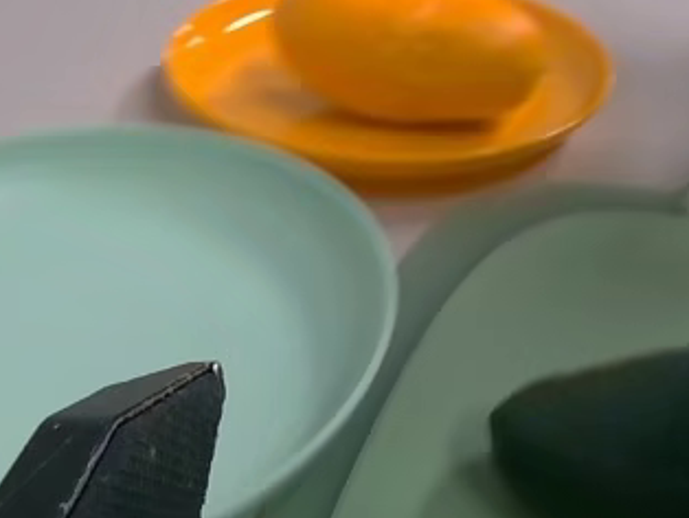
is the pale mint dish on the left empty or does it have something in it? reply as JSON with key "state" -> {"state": "empty"}
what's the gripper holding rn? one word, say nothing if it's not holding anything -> Nothing
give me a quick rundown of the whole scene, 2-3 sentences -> There's a pale mint round dish on the left, a green dish or tray on the right with a dark green object on it, and an orange plate at the back with a rounded orange object on it. They sit on a light surface, and a black gripper finger pokes in from the lower left.
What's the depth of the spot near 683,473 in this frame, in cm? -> 16.7 cm
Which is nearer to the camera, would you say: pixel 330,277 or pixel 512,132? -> Pixel 330,277
